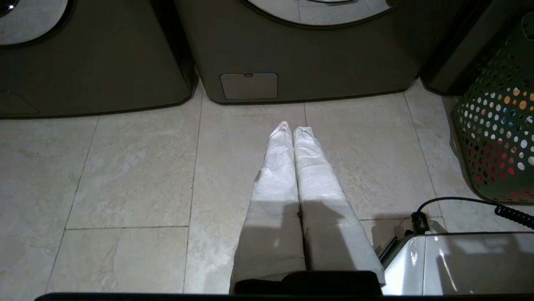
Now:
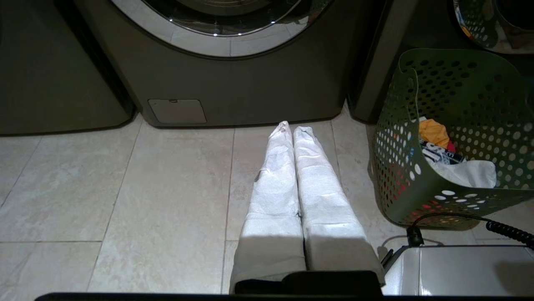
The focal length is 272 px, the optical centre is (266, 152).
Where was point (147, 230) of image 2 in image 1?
[232, 214]
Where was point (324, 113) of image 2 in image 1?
[399, 84]
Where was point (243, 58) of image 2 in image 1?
[339, 26]
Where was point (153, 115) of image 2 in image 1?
[222, 91]
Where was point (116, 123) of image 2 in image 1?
[177, 100]
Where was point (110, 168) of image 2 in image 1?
[179, 149]
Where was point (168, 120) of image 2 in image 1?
[236, 96]
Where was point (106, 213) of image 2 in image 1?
[186, 197]
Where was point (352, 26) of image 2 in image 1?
out of view
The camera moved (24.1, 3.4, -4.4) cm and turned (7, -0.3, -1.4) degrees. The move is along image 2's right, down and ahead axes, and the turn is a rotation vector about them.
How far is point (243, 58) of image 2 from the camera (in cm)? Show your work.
Same point in image 1: (339, 26)
Lens distortion: small
With the camera's turn undone = (339, 26) rotated by (-7, 0.3, 1.4) degrees = (340, 66)
Disparity in x = 340 − 243 = 97 px
Pixels from centre = 340 − 266 = 74 px
Depth = (focal length × move right − pixels from centre × move ahead) ÷ disparity = (272 × 24.1 − 74 × (-4.4)) ÷ 97 = (6555.2 − (-325.6)) ÷ 97 = 6880.8 ÷ 97 = 70.9 cm
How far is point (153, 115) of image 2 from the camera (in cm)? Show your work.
Same point in image 1: (222, 91)
Lens distortion: small
With the camera's turn undone = (222, 91) rotated by (-7, 0.3, 1.4) degrees = (225, 124)
Disparity in x = 225 − 153 = 72 px
Pixels from centre = 225 − 266 = -41 px
Depth = (focal length × move right − pixels from centre × move ahead) ÷ disparity = (272 × 24.1 − (-41) × (-4.4)) ÷ 72 = (6555.2 − 180.4) ÷ 72 = 6374.8 ÷ 72 = 88.5 cm
